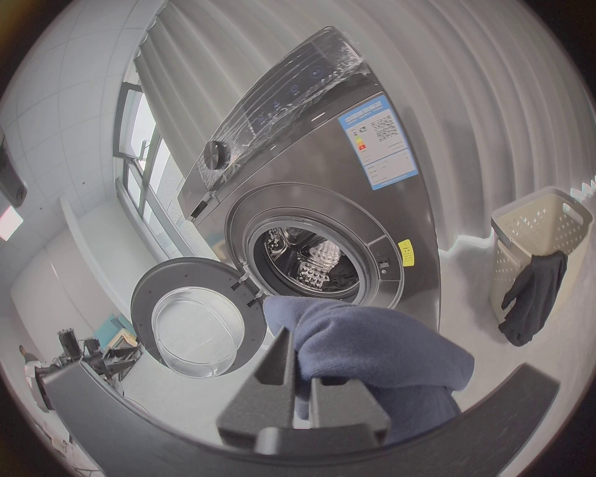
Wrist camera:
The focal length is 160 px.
depth of the spot at <385, 275> relative to the spot at <342, 184>, how much more
=> 6.0 centimetres
What's the depth of the spot at <315, 180> in this frame?
=> 23.9 centimetres
Camera-to-spot at <401, 277> range?
=> 26.9 centimetres
Measure how far the spot at <367, 104> and the spot at <315, 180> are from each other.
=> 12.8 centimetres
From the camera's point of view, is the spot at <367, 104> more than 6 centimetres away?
=> Yes
Estimate how far the spot at <164, 139> lies from the spot at <342, 184> in the physical scene.
=> 158.9 centimetres
Report the depth value at the spot at <164, 139>.
=> 96.6 centimetres
Distance of the spot at <189, 193> from the lens?
=> 38.5 centimetres
